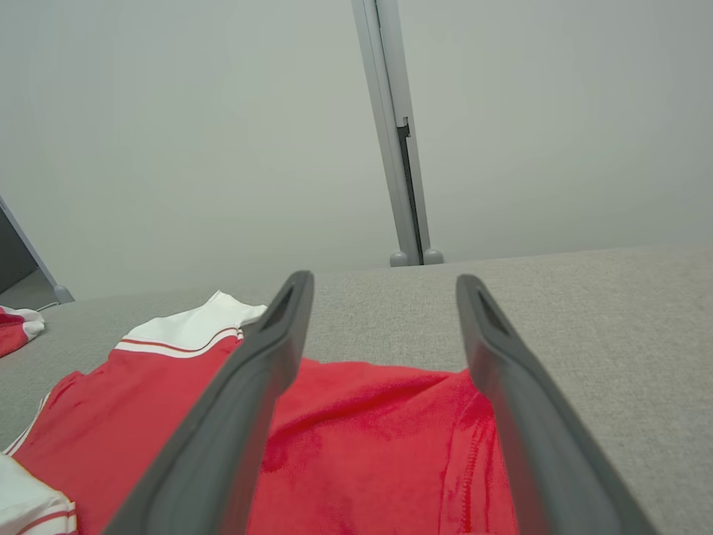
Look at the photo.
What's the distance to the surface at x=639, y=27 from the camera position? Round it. Roughly 0.46 m
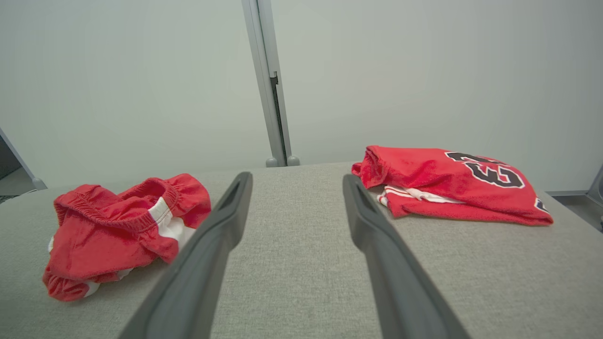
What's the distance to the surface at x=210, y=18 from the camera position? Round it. Roughly 0.56 m
